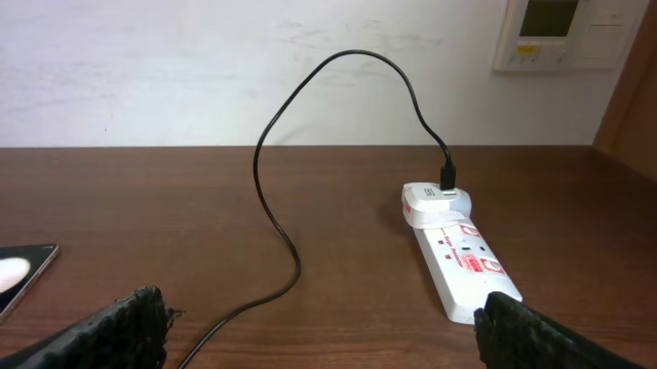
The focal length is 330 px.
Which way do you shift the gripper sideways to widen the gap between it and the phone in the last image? right
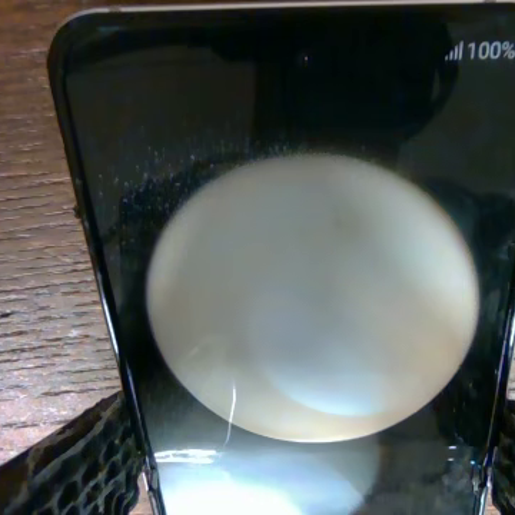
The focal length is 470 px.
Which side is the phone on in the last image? right
